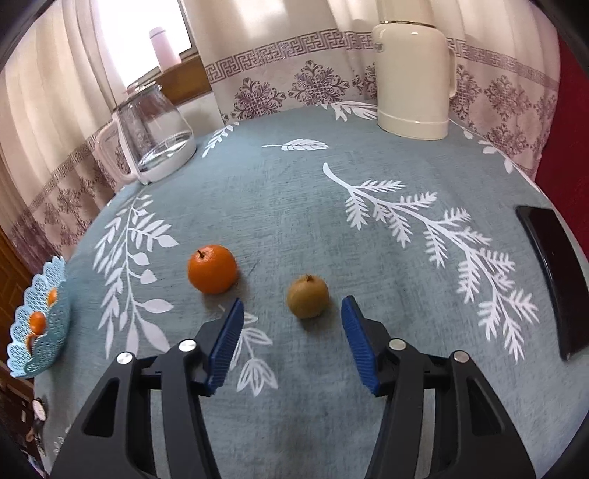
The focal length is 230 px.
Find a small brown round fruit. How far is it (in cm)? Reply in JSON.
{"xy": [307, 298], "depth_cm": 13.6}
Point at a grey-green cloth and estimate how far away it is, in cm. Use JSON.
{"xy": [401, 225], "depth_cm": 17.7}
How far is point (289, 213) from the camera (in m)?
0.22
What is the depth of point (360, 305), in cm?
14.3
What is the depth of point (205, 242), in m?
0.22
